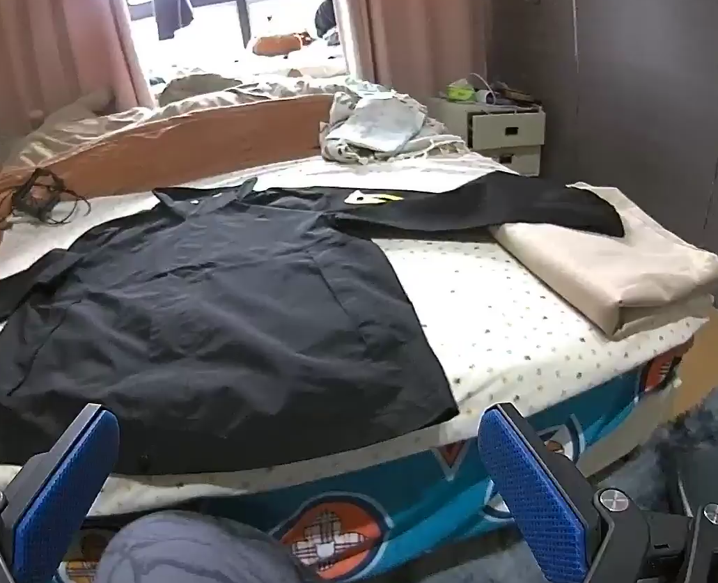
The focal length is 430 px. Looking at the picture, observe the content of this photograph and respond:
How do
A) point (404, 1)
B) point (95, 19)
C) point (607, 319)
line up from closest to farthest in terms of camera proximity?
point (607, 319) < point (95, 19) < point (404, 1)

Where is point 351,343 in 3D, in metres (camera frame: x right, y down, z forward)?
(-0.007, 0.050, 0.416)

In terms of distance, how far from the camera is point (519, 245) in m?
0.54

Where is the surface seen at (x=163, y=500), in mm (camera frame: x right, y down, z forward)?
(-166, 188, 318)

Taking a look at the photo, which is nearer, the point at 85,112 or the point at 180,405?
the point at 180,405

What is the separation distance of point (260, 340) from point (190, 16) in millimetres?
2139

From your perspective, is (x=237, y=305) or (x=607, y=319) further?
(x=237, y=305)

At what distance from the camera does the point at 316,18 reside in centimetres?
203.3

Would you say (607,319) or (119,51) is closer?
(607,319)

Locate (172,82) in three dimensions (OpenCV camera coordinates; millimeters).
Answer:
(-641, -750, 1288)

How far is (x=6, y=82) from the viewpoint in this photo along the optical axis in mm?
1252

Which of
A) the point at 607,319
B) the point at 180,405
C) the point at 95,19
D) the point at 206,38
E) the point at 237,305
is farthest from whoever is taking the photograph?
the point at 206,38

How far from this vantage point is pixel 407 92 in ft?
5.92

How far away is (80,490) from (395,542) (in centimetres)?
46.0

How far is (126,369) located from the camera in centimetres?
39.6

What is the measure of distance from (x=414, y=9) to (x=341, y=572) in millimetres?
2004

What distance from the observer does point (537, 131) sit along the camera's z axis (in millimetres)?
1658

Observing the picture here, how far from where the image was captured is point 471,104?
163.5 cm

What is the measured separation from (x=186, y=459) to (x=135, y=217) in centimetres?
63.8

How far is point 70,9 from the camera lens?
1.20 metres

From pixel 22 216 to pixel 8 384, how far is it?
73.6 centimetres

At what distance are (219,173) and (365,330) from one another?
2.629 ft

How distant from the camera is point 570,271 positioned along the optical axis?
458mm
